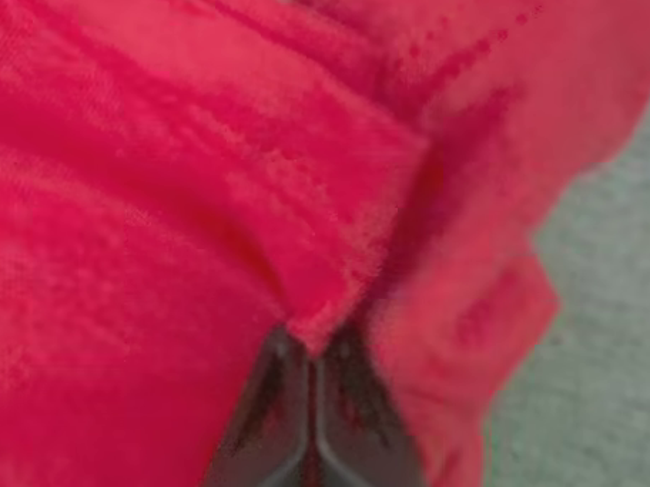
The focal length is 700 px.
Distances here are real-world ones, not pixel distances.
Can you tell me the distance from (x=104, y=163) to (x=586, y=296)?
0.072 metres

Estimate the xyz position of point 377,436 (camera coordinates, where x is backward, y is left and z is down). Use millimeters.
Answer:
(-77, -6, 22)

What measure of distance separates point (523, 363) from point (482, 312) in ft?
0.037

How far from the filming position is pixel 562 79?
3.98 inches

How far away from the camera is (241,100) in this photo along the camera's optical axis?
0.308 ft

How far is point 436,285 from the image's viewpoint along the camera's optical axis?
0.097m

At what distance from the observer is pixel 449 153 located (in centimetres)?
9.8

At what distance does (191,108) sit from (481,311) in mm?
49

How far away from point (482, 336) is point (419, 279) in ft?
0.045

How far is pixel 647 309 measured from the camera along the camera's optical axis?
0.106m

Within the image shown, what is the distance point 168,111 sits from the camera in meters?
0.094

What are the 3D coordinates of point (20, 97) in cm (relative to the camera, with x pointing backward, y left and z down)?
(-9.4, 4.1, -2.0)

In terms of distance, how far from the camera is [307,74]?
9.4 centimetres

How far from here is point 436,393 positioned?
0.323 feet

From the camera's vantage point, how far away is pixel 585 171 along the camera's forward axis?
10.4cm

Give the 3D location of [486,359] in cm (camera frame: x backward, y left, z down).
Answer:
(-10.1, -2.3, 1.7)

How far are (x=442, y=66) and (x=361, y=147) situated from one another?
0.016 m

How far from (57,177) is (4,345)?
0.081 feet
